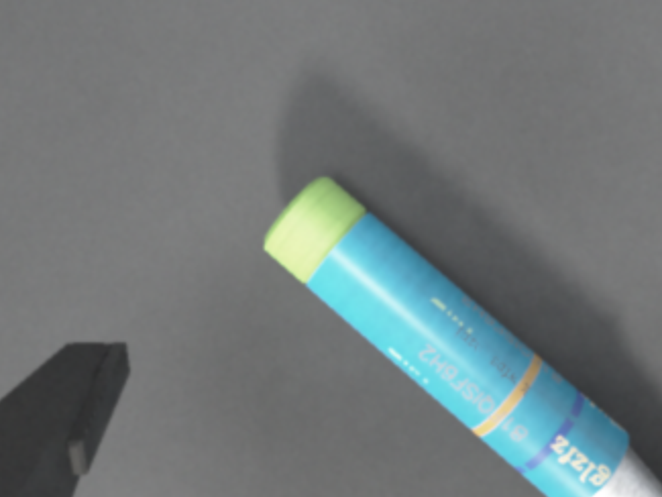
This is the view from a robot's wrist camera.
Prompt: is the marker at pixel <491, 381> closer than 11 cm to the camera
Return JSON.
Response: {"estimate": false}

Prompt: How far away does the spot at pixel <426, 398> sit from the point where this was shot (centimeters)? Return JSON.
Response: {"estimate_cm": 16.0}

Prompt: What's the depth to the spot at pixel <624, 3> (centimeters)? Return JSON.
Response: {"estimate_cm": 14.1}

